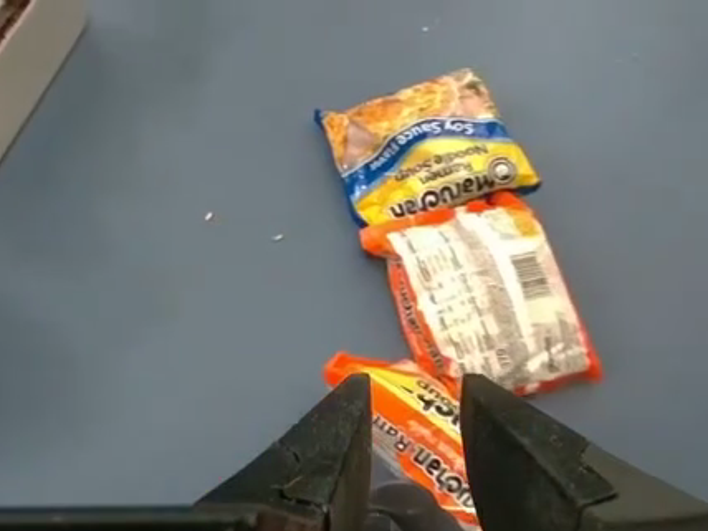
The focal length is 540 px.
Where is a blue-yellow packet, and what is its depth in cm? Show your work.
Pixel: (427, 154)
Opposite edges: (340, 175), (506, 127)
Size in the image = sqrt((506 - 340)^2 + (175 - 127)^2) = 173 px
Physical size: about 12.1 cm
Depth = focal length * physical size / size in the image = 540 * 12.1 / 173 = 37.8 cm
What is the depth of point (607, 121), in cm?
44.1
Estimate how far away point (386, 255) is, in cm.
35.2
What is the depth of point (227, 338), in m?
0.341
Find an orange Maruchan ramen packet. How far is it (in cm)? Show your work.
Pixel: (490, 321)
Opposite edges: (406, 335), (560, 270)
Size in the image = sqrt((560 - 406)^2 + (335 - 270)^2) = 167 px
Physical size: about 10.8 cm
Depth = focal length * physical size / size in the image = 540 * 10.8 / 167 = 34.9 cm
